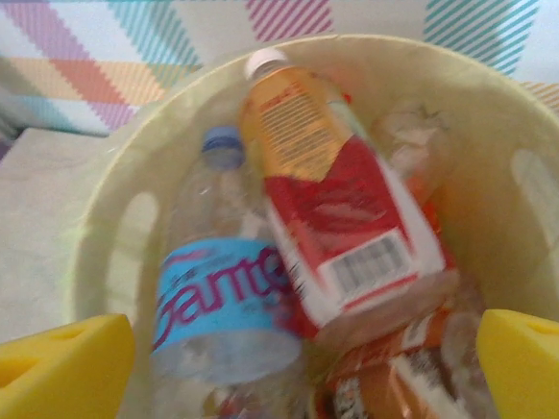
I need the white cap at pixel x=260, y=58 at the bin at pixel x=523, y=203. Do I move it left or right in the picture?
right
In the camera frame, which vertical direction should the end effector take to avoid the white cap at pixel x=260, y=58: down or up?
down
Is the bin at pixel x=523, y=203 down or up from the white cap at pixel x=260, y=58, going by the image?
down
